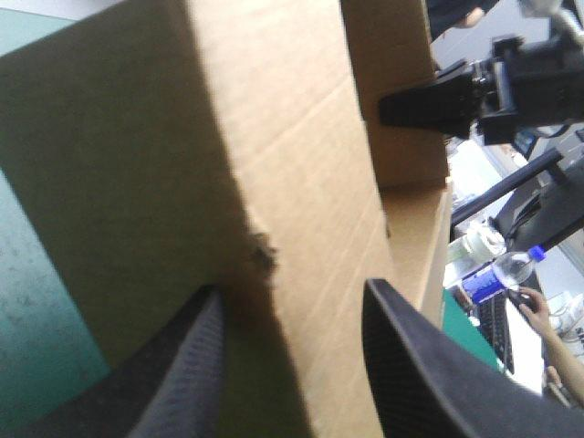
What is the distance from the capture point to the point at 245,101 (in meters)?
0.11

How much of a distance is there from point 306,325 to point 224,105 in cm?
6.6

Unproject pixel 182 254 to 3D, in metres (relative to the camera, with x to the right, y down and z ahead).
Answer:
(-0.028, 0.015, 0.121)

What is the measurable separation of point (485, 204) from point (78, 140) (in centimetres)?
125.7

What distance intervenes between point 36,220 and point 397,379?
116mm

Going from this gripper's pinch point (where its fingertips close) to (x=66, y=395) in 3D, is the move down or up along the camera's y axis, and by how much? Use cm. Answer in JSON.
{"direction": "down", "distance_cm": 10.4}

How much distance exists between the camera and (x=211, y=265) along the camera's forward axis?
0.12 meters

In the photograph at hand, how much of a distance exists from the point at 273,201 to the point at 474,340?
0.81 meters

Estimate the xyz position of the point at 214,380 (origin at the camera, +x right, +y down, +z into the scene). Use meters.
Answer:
(-0.017, 0.042, 0.104)

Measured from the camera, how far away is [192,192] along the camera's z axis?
0.11 meters

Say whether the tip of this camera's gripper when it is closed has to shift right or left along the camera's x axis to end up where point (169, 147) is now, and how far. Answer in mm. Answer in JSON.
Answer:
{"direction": "left", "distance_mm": 30}

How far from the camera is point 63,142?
0.398 ft

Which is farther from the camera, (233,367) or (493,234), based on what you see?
(493,234)

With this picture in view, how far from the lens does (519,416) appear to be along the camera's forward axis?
61mm

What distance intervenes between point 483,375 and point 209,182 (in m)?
0.07

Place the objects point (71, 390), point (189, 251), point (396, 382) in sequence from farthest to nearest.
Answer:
1. point (71, 390)
2. point (189, 251)
3. point (396, 382)

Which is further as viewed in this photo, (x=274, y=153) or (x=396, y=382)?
(x=274, y=153)

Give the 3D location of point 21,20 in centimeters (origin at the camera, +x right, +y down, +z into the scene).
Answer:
(-29.7, -19.6, 50.7)

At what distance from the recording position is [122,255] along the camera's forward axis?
0.13 m

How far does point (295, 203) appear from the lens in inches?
5.07

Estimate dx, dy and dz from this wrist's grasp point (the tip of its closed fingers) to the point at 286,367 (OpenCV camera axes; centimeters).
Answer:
(-0.2, 1.5, 0.3)

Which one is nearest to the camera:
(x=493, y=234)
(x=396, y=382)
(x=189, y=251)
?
(x=396, y=382)

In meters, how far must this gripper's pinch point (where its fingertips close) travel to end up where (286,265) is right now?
0.01

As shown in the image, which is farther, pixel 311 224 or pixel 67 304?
pixel 67 304

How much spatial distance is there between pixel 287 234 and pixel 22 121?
0.08 meters

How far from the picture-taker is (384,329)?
0.316ft

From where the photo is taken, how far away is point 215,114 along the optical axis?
99mm
